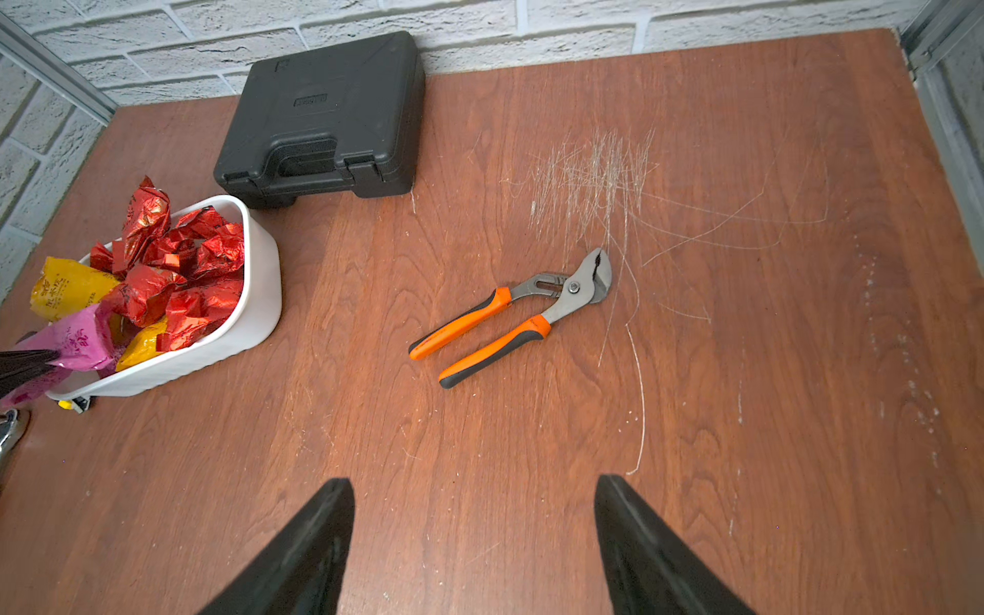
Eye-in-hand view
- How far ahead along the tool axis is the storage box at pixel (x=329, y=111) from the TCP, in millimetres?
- Moving straight along its axis, the tool tip reaches the level of the storage box at pixel (x=329, y=111) after 371 millimetres.
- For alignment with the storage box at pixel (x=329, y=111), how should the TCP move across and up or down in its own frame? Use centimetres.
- The alignment correction needed for the storage box at pixel (x=329, y=111) in the tool frame is 16.8 centimetres to the left and 9.4 centimetres up.
